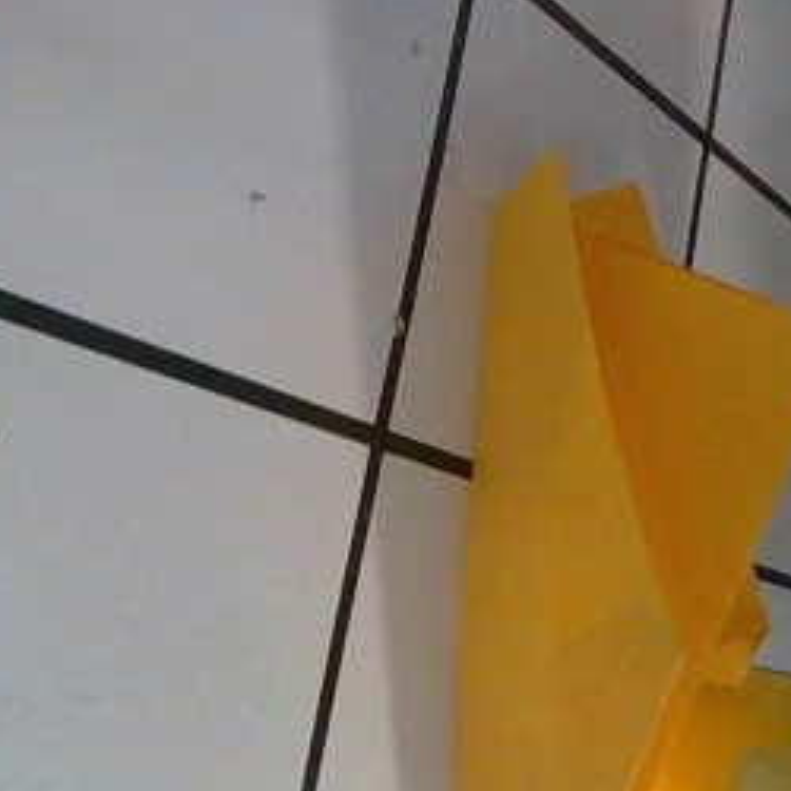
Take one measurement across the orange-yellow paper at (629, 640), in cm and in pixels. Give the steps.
True size ≈ 6.0 cm
Edges: (464, 625), (751, 652)
Apparent size = √((751 - 464)² + (652 - 625)²) = 288 px
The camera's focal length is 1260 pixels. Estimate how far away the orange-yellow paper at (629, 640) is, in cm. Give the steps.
Depth = focal length · true size / apparent size = 1260 · 6.0 / 288 = 26.2 cm
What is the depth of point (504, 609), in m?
0.241
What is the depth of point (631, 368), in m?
0.243
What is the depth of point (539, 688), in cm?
23.3
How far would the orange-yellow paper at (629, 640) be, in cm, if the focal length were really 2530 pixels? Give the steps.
Depth = focal length · true size / apparent size = 2530 · 6.0 / 288 = 52.7 cm
